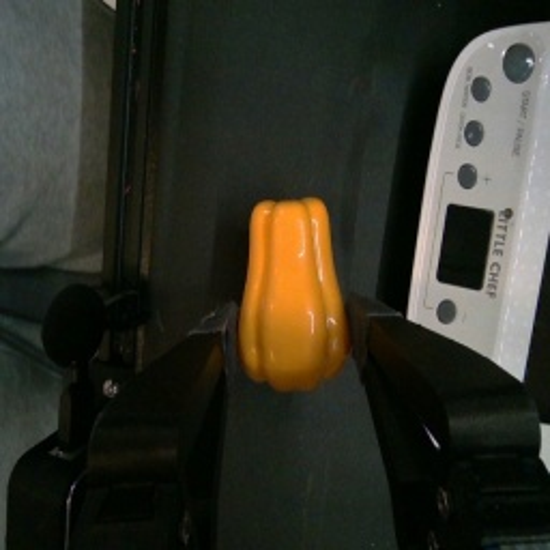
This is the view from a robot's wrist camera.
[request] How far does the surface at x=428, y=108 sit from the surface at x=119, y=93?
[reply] ~17.1 centimetres.
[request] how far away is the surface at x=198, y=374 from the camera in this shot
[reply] ~8.8 centimetres.
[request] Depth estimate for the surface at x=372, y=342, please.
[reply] ~11.4 centimetres.
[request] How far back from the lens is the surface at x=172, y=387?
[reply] ~8.3 centimetres.
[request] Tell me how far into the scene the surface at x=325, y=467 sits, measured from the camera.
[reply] ~20.4 centimetres.
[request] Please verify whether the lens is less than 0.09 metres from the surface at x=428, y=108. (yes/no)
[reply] No.
